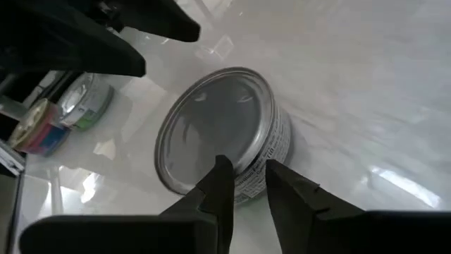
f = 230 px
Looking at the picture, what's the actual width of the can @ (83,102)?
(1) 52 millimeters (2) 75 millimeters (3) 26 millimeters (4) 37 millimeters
(2) 75 millimeters
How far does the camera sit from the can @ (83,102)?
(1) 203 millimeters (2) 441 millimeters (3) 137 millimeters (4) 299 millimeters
(4) 299 millimeters
